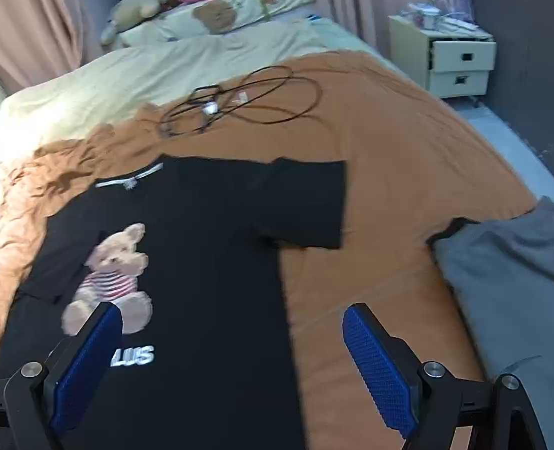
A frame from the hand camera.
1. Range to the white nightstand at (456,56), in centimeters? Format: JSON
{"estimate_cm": 109.2}
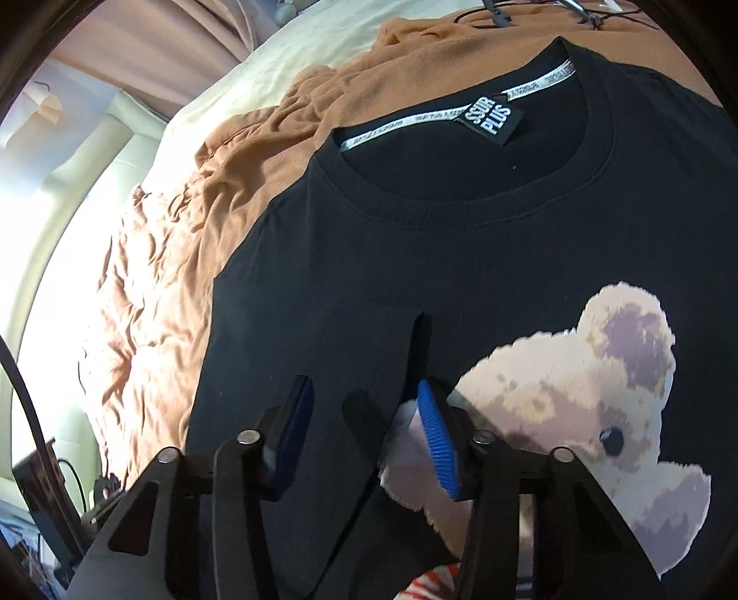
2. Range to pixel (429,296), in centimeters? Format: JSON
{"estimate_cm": 13.3}
